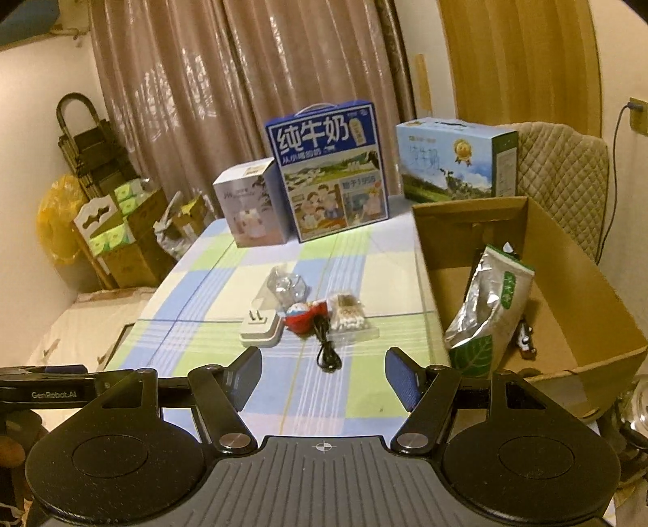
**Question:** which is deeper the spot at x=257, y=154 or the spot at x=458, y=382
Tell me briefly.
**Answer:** That's the spot at x=257, y=154.

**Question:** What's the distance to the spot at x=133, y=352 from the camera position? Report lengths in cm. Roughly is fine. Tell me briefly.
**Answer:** 52 cm or so.

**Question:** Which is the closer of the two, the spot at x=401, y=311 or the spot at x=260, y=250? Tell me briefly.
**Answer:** Pretty sure it's the spot at x=401, y=311.

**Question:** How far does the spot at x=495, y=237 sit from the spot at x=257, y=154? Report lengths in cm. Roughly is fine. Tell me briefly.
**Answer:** They're about 144 cm apart.

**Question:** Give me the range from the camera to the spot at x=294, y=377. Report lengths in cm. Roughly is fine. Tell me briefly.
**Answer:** I'd say 41 cm.

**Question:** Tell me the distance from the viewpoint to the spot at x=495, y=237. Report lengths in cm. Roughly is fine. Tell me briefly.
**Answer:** Approximately 46 cm.

